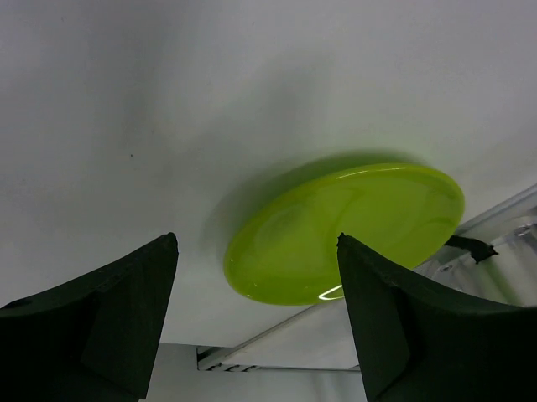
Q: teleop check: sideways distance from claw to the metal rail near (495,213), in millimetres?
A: 172 to the right
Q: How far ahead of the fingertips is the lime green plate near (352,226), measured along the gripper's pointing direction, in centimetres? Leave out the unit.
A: 4.1
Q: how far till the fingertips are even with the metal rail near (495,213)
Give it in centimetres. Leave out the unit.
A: 6.4
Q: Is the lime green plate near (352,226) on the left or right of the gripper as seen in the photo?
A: right
